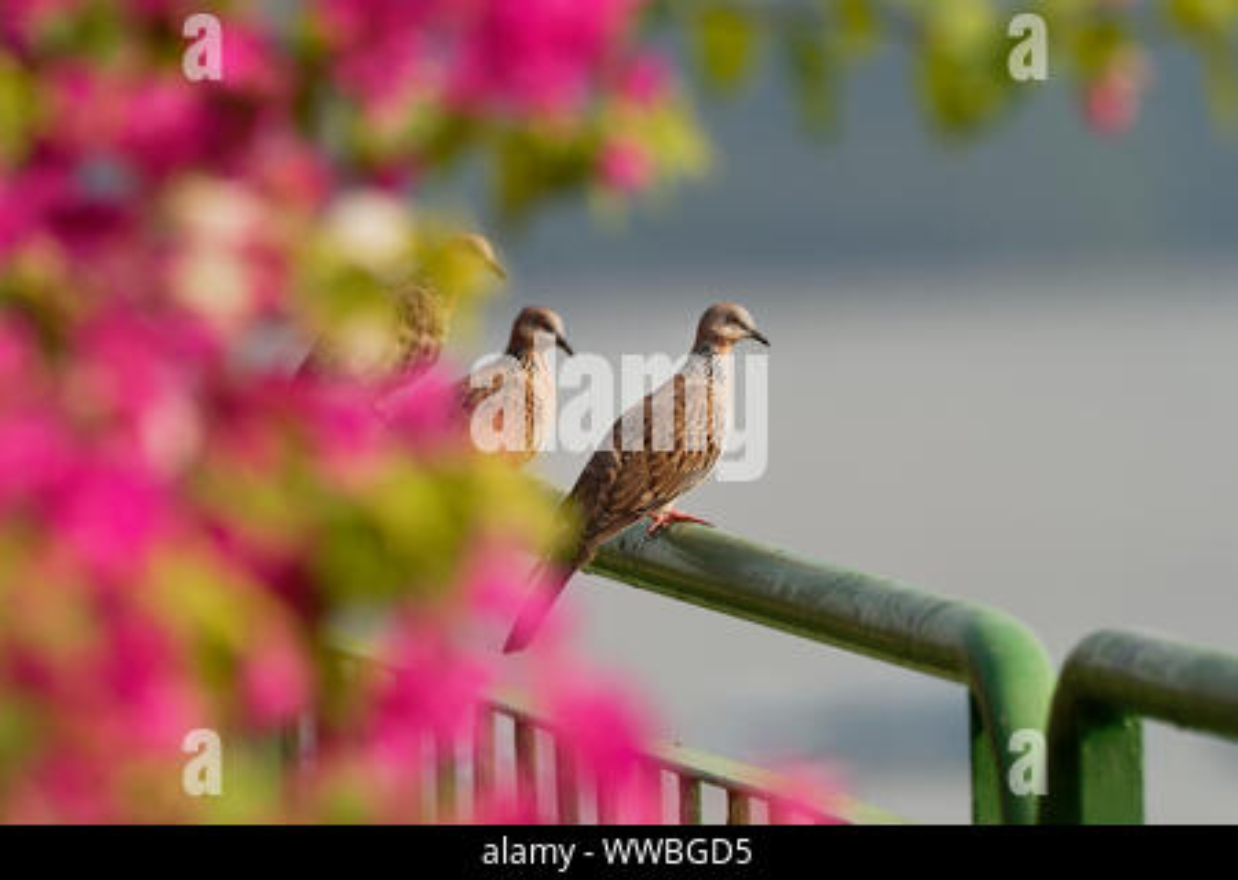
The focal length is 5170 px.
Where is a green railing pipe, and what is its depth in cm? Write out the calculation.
Location: (865, 628)
Edges: (628, 529), (1046, 721)
Apparent size = √((1046 − 628)² + (721 − 529)²) = 460 px
Physical size ≈ 33.4 cm
Depth = focal length × physical size / apparent size = 5170 × 33.4 / 460 = 375.4 cm
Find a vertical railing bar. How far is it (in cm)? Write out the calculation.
Location: (482, 757)
Edges: (477, 818), (485, 708)
Apparent size = √((485 − 477)² + (818 − 708)²) = 110 px
Physical size ≈ 8.9 cm
Depth = focal length × physical size / apparent size = 5170 × 8.9 / 110 = 418.3 cm
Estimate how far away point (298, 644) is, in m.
2.883
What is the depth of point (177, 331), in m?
2.845
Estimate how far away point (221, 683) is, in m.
2.840
